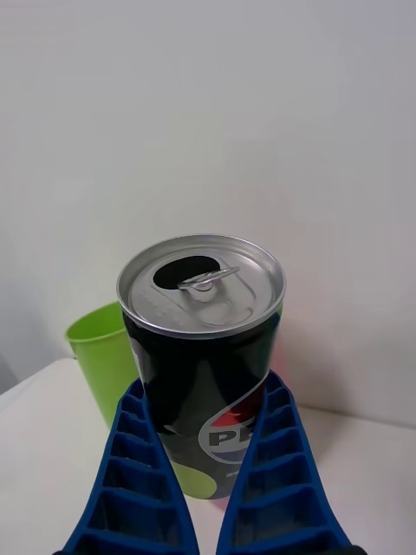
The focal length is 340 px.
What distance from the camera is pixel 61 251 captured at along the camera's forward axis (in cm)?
78.0

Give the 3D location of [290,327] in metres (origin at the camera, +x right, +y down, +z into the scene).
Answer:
(0.129, 0.070, 0.509)

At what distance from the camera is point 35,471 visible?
0.572 meters

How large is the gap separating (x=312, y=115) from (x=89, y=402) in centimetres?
68.6

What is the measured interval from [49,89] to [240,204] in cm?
42.3

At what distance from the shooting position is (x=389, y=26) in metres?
0.320

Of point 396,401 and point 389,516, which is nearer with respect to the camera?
point 389,516

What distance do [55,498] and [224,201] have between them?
1.659 feet

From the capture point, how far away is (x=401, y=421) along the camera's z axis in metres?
0.463

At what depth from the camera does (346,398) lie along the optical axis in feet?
1.642

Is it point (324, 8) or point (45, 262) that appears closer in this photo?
point (324, 8)

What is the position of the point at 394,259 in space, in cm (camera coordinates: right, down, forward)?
(22.1, -2.4, 39.3)

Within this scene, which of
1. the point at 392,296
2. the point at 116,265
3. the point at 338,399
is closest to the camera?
the point at 392,296

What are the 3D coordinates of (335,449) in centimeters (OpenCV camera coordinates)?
(17.7, 22.8, 45.4)

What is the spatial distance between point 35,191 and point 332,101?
0.637 meters

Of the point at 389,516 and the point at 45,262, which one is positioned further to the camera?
the point at 45,262

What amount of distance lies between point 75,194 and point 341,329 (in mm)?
542

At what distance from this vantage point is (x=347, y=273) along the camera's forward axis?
1.411 feet

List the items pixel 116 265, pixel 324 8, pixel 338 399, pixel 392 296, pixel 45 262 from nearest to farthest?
pixel 324 8
pixel 392 296
pixel 338 399
pixel 116 265
pixel 45 262

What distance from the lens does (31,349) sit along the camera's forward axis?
1.115 metres

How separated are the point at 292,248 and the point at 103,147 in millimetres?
366

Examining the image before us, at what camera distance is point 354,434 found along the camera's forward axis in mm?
469

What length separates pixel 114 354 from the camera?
1.567 feet
